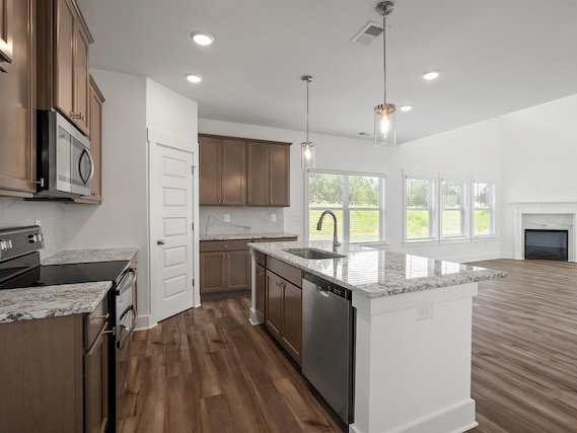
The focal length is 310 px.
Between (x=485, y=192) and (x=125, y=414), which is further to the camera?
(x=485, y=192)

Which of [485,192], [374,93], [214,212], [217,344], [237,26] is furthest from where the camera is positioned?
[485,192]

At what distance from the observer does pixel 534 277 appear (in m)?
5.70

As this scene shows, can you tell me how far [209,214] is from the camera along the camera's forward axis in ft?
16.2

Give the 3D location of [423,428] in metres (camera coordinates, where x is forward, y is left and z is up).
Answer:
(1.66, -0.74, -1.16)

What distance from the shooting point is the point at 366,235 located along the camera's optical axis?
6.35m

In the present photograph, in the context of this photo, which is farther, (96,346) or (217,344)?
(217,344)

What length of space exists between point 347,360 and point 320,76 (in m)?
2.87

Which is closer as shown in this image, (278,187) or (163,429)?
(163,429)

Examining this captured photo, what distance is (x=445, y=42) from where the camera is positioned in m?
2.61

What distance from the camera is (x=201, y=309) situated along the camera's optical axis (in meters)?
4.01

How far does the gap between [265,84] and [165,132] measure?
129 centimetres

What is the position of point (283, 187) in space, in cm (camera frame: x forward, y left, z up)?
(512, 8, 49)

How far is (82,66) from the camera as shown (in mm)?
2140

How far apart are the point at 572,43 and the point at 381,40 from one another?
1.68 metres

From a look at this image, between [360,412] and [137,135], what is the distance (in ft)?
10.6

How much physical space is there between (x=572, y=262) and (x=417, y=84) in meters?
7.25

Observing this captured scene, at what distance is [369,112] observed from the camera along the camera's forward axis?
4518 millimetres

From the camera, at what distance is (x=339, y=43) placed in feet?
8.71

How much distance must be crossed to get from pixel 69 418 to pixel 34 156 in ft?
3.88

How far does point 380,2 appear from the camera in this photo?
2120 millimetres

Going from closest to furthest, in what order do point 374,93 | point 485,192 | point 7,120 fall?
point 7,120
point 374,93
point 485,192

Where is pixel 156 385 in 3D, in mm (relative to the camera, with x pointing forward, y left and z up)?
(2264, 951, -1226)
